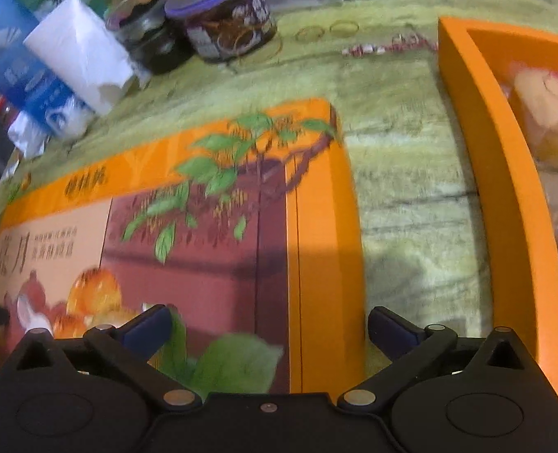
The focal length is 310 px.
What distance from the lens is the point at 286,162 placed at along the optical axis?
145mm

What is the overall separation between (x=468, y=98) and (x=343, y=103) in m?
0.095

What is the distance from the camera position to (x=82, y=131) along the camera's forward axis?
31.8 centimetres

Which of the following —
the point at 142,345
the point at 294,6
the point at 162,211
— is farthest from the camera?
the point at 294,6

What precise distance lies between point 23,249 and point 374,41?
0.367 m

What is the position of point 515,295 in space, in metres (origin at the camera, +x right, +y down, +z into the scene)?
(0.102, 0.029, 0.100)

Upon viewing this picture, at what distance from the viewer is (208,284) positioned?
136 millimetres

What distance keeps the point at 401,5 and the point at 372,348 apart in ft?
1.114

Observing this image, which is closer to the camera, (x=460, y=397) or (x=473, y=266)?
(x=460, y=397)

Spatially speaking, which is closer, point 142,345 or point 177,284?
point 142,345

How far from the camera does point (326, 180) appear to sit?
13.6 cm

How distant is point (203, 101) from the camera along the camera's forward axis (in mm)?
267

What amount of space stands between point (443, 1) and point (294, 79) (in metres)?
0.222

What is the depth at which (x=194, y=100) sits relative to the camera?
0.894 ft

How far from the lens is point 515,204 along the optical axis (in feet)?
0.333

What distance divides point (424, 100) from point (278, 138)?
12.7cm

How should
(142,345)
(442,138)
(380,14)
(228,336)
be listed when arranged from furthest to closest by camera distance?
(380,14) → (442,138) → (228,336) → (142,345)

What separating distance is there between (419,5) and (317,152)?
0.273 m

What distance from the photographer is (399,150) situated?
0.611ft

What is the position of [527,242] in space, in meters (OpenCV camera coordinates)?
(0.098, 0.006, 0.091)

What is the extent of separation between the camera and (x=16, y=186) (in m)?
0.357

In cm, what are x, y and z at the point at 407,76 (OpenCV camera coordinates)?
(10.3, -12.0, 20.9)

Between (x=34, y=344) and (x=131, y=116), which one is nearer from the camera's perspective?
(x=34, y=344)
